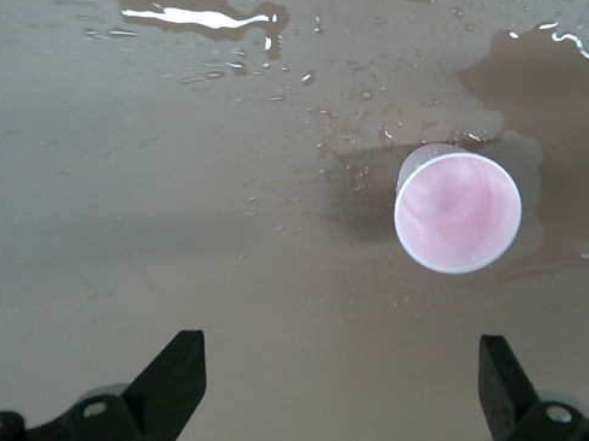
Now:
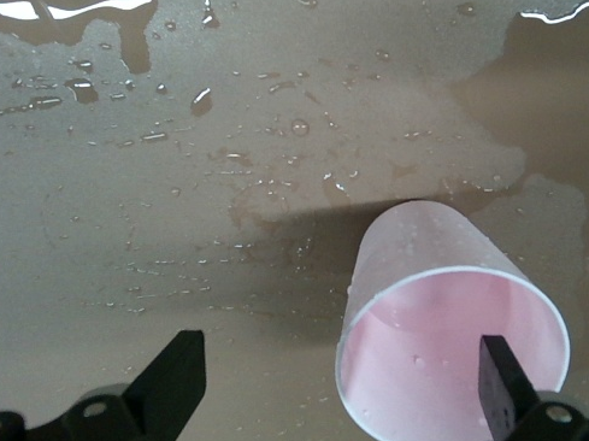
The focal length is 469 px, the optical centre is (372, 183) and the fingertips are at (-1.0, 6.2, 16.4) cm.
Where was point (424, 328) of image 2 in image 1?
[439, 223]
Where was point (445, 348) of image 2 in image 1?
[452, 231]
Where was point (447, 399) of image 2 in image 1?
[452, 250]
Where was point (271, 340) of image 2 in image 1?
[337, 238]
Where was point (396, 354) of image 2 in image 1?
[422, 232]
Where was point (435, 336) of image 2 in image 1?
[446, 226]
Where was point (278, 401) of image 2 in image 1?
[338, 285]
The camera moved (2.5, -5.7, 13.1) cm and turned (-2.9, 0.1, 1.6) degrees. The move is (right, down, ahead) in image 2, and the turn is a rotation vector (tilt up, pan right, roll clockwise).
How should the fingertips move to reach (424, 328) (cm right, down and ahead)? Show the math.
In image 1: (439, 223)
Lens distortion: small
With the camera's turn undone = (439, 223) rotated by (2.9, -0.1, -1.6) degrees = (439, 197)
Disparity in y = 197 - 328 = -131 px
Pixels from centre = 197 - 183 = 14 px
Depth = (focal length * move down - pixels from centre * move ahead) / disparity = (469 * (-5.7) - 14 * 13.1) / (-131) = (-2673.3 - 183.4) / (-131) = -2856.7 / (-131) = 21.8 cm
Right of the camera = (x - centre x) * depth / focal length = (424 - 372) * 21.8 / 469 = 2.4 cm
Down from the camera = (y - centre y) * depth / focal length = (328 - 183) * 21.8 / 469 = 6.7 cm
Offset = (right, down, depth) - fingertips = (2.4, 6.7, 21.8) - (-1.0, 6.2, 16.4) = (3.4, 0.5, 5.4) cm
Between the fingers? no
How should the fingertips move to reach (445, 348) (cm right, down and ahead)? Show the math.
In image 1: (452, 231)
Lens distortion: small
With the camera's turn undone = (452, 231) rotated by (2.9, -0.1, -1.6) degrees = (452, 205)
Disparity in y = 205 - 348 = -143 px
Pixels from centre = 205 - 183 = 22 px
Depth = (focal length * move down - pixels from centre * move ahead) / disparity = (469 * (-5.7) - 22 * 13.1) / (-143) = (-2673.3 - 288.2) / (-143) = -2961.5 / (-143) = 20.7 cm
Right of the camera = (x - centre x) * depth / focal length = (445 - 372) * 20.7 / 469 = 3.2 cm
Down from the camera = (y - centre y) * depth / focal length = (348 - 183) * 20.7 / 469 = 7.3 cm
Offset = (right, down, depth) - fingertips = (3.2, 7.3, 20.7) - (-1.0, 6.2, 16.4) = (4.2, 1.1, 4.3) cm
Between the fingers? no
